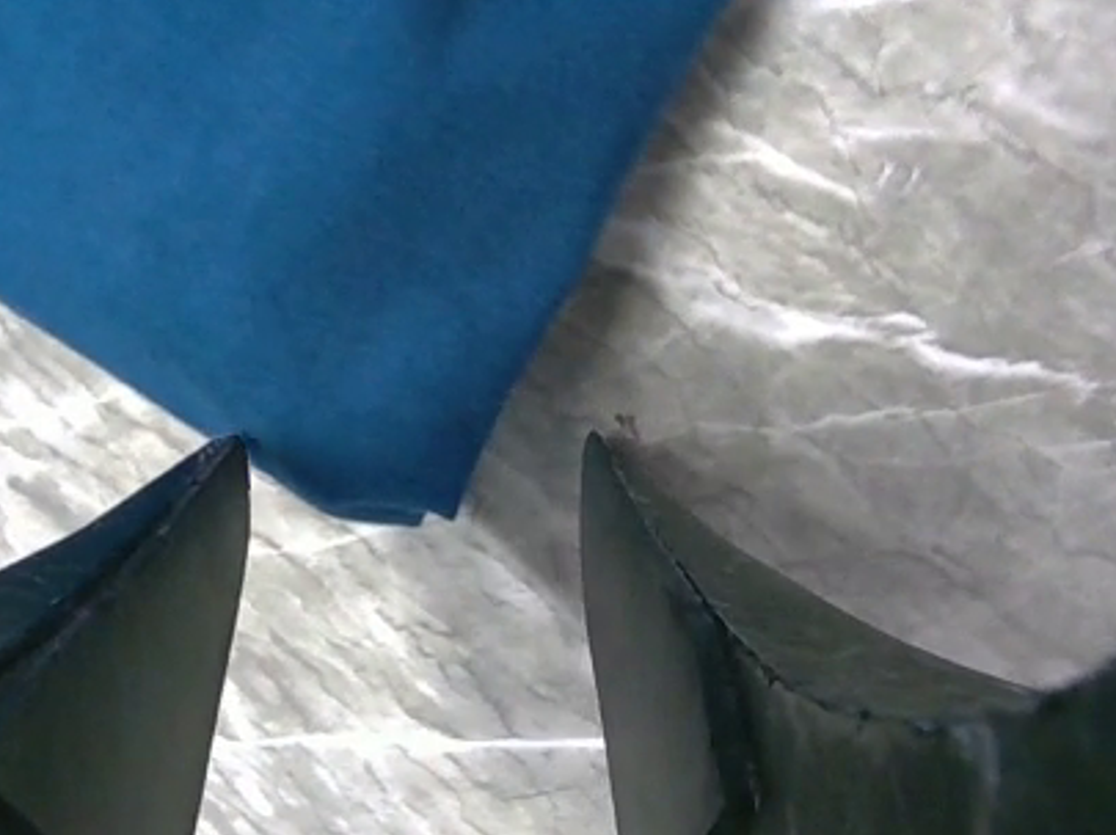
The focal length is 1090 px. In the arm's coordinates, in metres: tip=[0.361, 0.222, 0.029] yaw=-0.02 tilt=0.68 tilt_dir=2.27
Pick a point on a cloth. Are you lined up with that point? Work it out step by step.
Cloth: pixel (252, 20)
Where the gripper would land, going straight down: (410, 468)
Error right in the image ~ -0.018 m
Error up in the image ~ 0.060 m
Image right, in the arm's axes = (cos(yaw), sin(yaw)) = (cos(-0.02), sin(-0.02)) = (1.000, -0.020)
Image up, in the arm's axes = (-sin(yaw), cos(yaw)) = (0.020, 1.000)
Move = error right * image right + error up * image up = -0.018 * (1.000, -0.020) + 0.060 * (0.020, 1.000) = (-0.017, 0.060) m
New position = tip + move = (0.361, 0.222) + (-0.017, 0.060) = (0.344, 0.282) m
Distance to move = sqrt((-0.017)**2 + 0.060**2) = 0.062 m
Lined up (within 0.02 m)? 0.062 >= 0.02, so no
